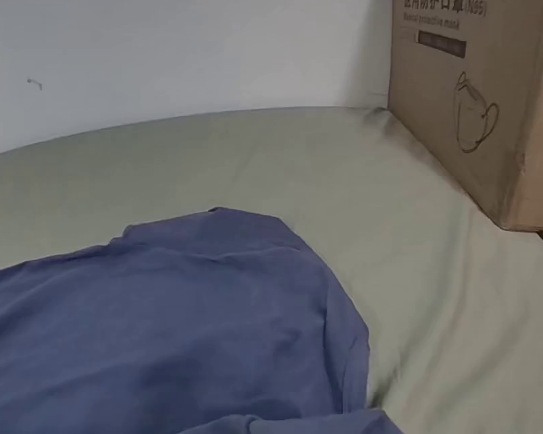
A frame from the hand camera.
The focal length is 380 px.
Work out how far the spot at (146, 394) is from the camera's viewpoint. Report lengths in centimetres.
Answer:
Approximately 26.0 centimetres.
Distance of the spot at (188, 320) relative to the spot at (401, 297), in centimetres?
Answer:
Approximately 20.2 centimetres.
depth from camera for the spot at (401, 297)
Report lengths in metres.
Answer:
Approximately 0.352 metres.
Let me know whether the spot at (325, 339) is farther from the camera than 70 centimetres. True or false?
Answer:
False.
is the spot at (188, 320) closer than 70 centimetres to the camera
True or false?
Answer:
True.
